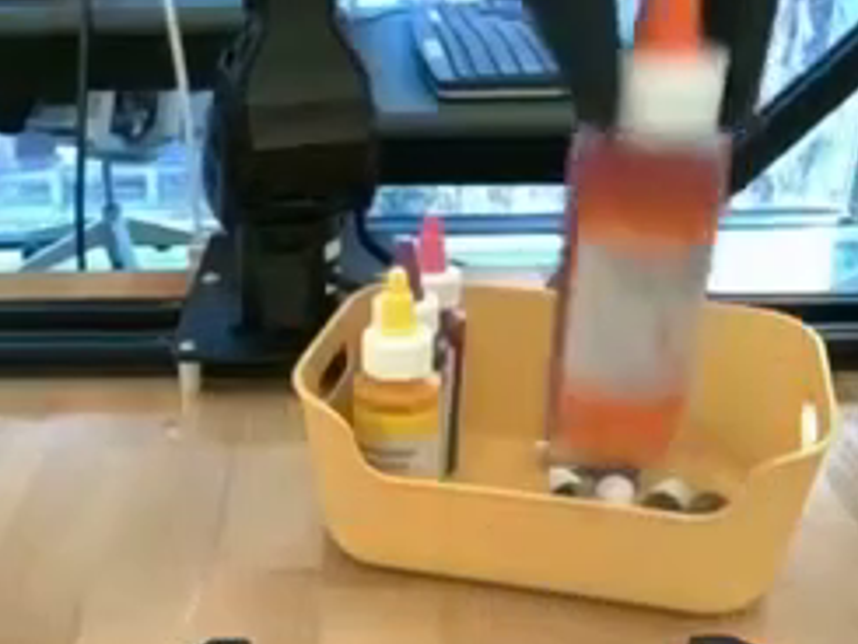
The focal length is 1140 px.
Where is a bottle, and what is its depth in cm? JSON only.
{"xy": [400, 390], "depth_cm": 43.9}
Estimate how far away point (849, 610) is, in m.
0.45
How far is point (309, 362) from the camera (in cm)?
45.3
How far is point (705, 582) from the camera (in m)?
0.43
